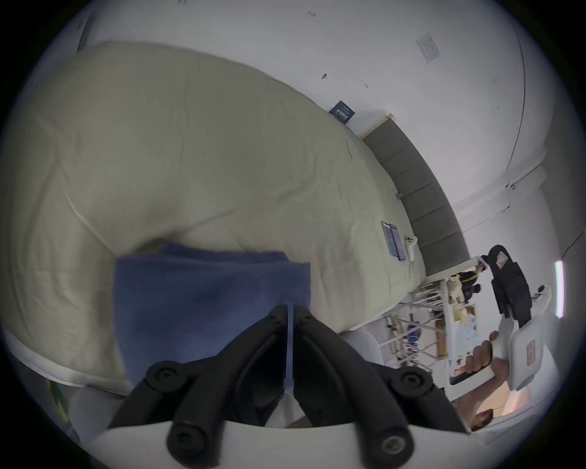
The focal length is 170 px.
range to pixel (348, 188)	20.3 inches
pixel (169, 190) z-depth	7.0 inches
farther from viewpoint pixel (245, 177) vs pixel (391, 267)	pixel (391, 267)
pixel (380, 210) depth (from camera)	25.6 inches
